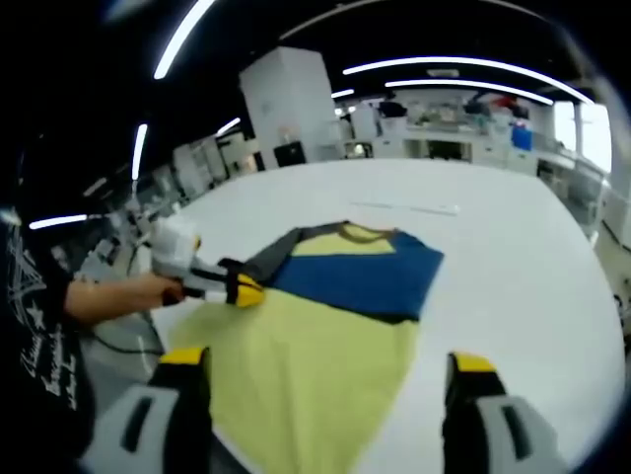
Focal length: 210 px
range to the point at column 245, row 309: 0.314 m
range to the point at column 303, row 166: 1.275 m
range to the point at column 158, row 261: 0.205 m
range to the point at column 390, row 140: 2.048 m
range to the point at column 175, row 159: 3.755 m
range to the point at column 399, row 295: 0.262 m
